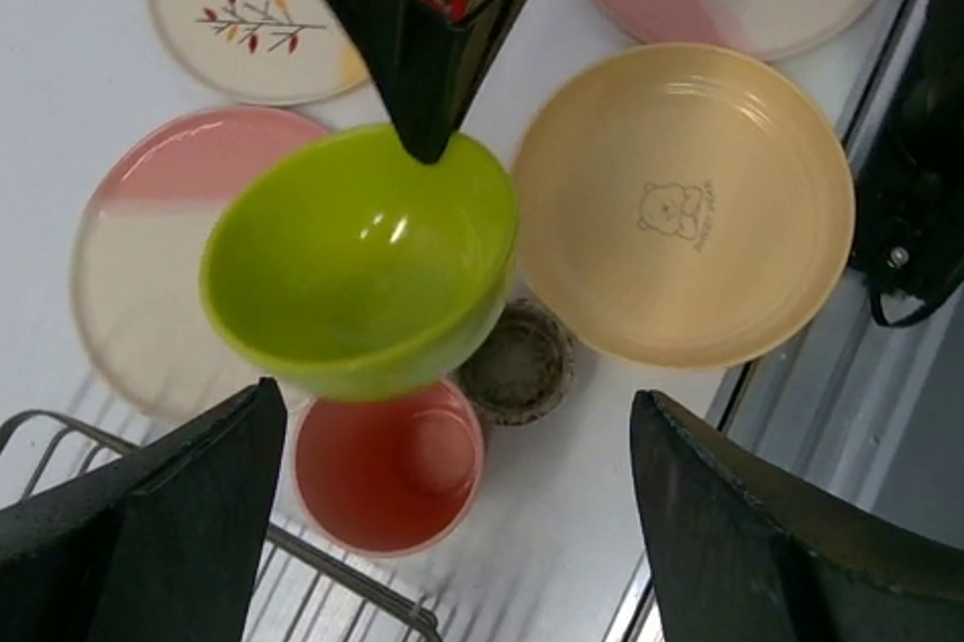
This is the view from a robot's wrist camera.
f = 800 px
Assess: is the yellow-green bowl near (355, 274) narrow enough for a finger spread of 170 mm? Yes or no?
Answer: Yes
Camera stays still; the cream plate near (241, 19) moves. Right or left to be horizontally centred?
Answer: right
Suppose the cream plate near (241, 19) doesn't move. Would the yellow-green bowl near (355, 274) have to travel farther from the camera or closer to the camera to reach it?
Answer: farther
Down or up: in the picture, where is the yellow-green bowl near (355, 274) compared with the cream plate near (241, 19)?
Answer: down
